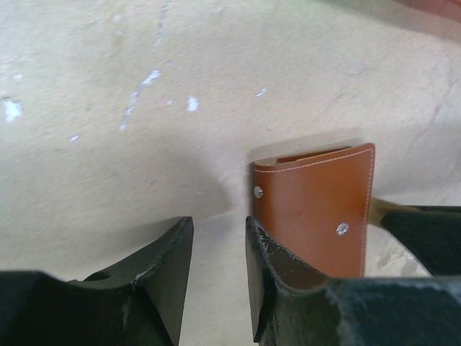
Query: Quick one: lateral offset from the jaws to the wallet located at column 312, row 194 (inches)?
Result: 2.1 in right.
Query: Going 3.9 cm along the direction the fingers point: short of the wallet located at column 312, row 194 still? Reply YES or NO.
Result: NO.
